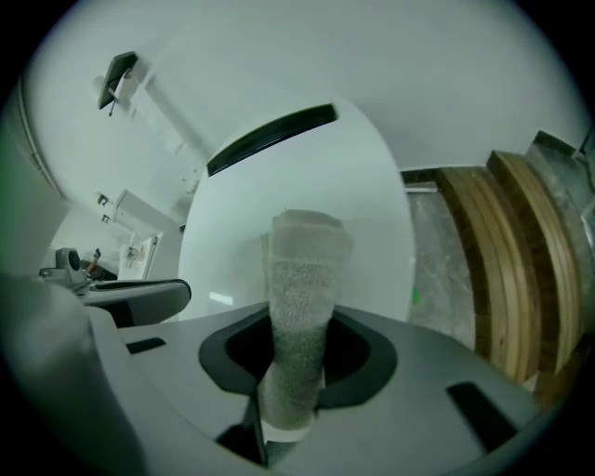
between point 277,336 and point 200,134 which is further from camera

point 200,134

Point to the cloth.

302,279

